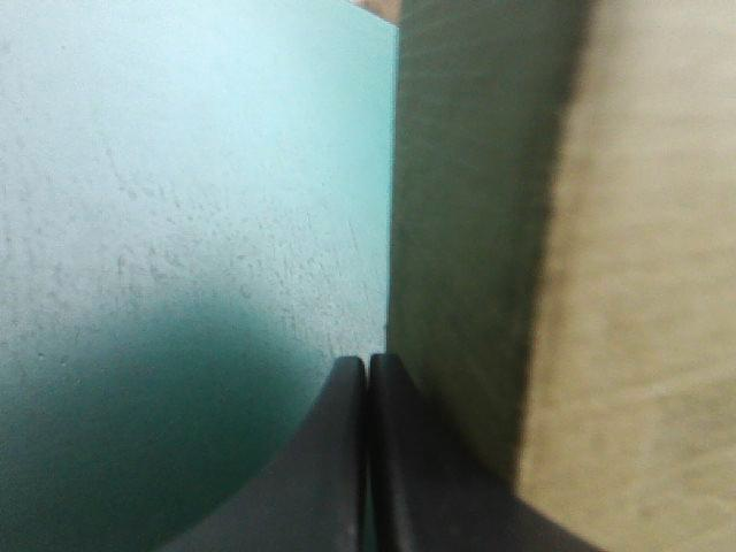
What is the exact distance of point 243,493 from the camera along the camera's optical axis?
0.070 metres

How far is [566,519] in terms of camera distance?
0.254ft

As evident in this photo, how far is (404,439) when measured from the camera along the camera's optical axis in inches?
3.27

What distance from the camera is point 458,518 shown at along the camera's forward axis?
0.209 feet

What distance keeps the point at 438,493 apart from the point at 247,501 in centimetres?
2.3

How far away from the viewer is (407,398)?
0.314 feet

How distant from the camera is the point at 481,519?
63 millimetres

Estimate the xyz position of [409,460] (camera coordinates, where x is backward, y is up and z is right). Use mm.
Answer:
(-78, -29, 6)

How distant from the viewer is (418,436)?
0.084 metres

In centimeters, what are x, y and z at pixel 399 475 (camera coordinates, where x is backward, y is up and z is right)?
(-7.4, -3.0, 0.5)

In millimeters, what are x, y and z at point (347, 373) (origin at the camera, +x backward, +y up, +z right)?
(-106, -23, -3)

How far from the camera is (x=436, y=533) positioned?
60 mm

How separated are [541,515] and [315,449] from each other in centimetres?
3.2

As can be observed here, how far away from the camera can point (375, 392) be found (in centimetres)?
10.1

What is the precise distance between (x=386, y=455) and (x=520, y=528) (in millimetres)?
24
